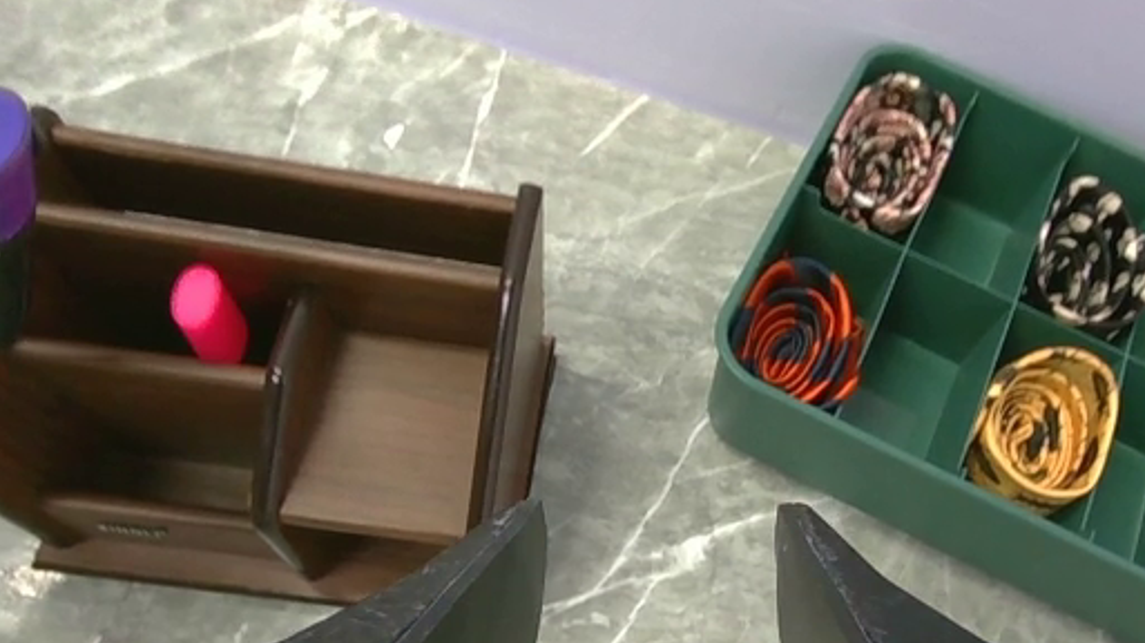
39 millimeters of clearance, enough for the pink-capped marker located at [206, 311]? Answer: Yep.
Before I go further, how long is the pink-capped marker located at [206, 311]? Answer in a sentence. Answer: The overall length of the pink-capped marker located at [206, 311] works out to 37 millimeters.
